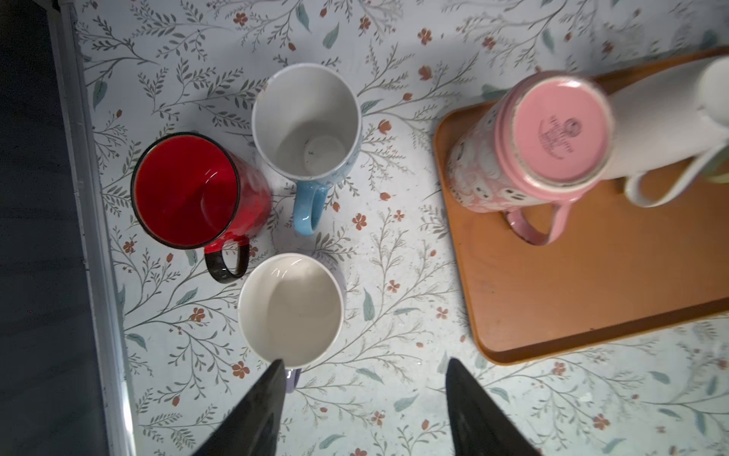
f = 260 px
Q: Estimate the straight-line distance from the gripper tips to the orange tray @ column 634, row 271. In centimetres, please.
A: 36.1
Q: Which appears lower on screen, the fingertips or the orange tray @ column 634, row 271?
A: the fingertips
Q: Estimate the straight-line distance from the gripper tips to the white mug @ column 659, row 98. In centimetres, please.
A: 30.3
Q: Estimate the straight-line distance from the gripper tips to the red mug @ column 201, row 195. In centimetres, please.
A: 26.8
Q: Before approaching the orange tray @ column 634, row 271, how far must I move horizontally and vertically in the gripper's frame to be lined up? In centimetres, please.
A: right 30.5, down 8.3
